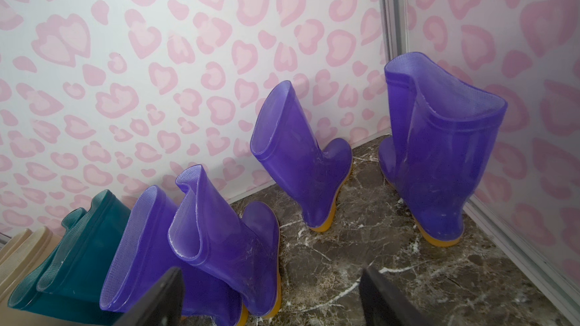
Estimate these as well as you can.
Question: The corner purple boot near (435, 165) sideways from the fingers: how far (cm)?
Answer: Right: 19.5 cm.

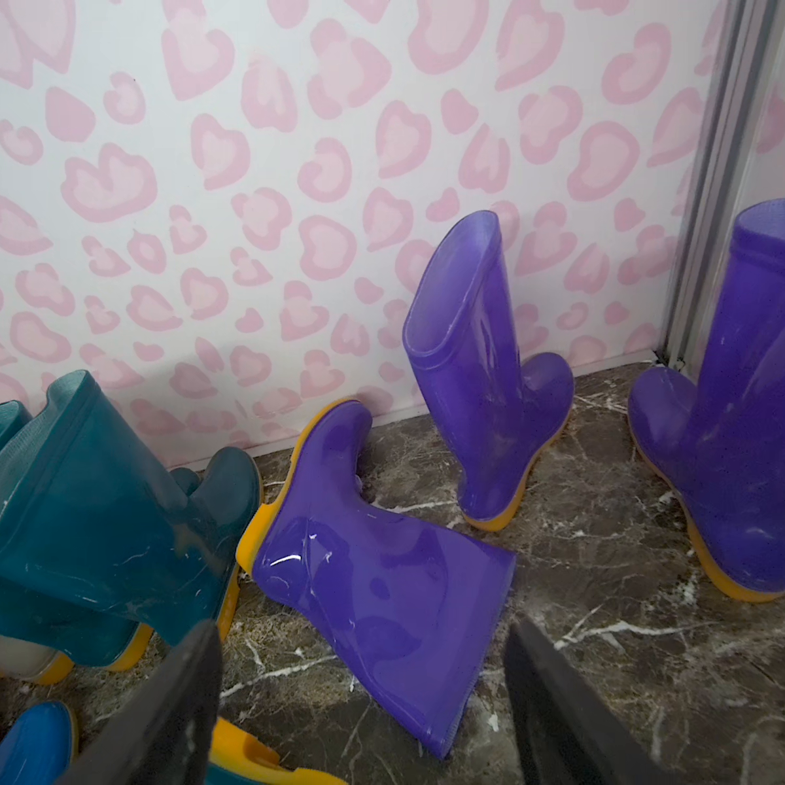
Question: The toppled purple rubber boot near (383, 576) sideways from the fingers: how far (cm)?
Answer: Right: 2.2 cm.

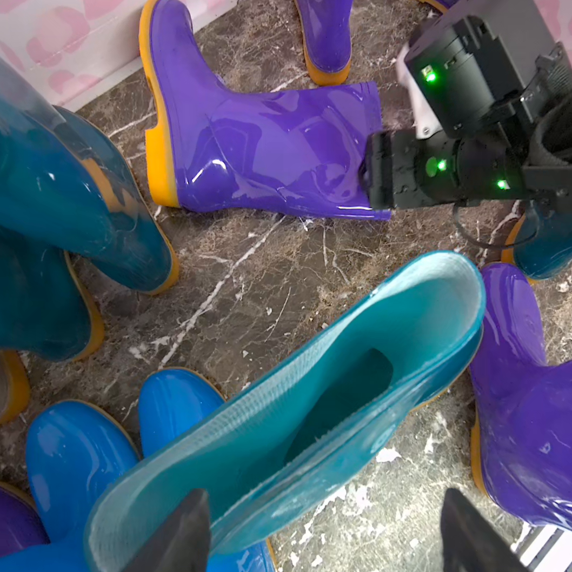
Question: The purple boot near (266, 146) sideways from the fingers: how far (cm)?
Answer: Left: 6.4 cm.

